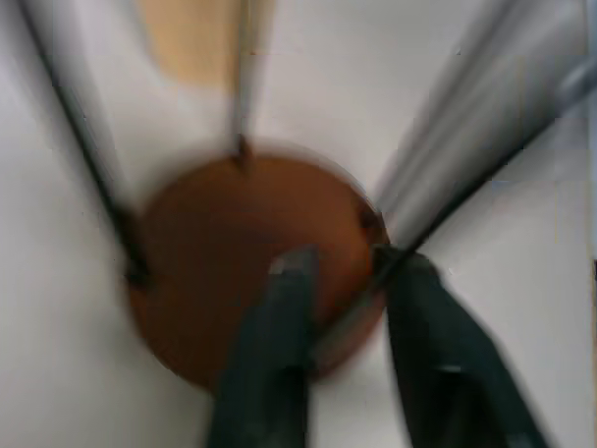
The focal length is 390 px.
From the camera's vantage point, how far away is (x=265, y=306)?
0.071 m

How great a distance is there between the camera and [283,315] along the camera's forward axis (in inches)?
2.68

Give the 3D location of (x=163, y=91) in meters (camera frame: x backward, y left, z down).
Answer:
(-0.195, 0.068, -0.066)

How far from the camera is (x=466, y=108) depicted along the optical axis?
0.228m

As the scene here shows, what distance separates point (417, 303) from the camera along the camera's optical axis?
0.072m

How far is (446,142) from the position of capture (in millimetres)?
207

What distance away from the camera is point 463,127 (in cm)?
21.8

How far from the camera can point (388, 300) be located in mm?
88

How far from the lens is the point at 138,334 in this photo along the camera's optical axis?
0.425ft

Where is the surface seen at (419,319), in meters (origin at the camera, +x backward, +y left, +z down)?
(-0.070, -0.022, 0.018)

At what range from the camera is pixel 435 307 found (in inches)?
2.78
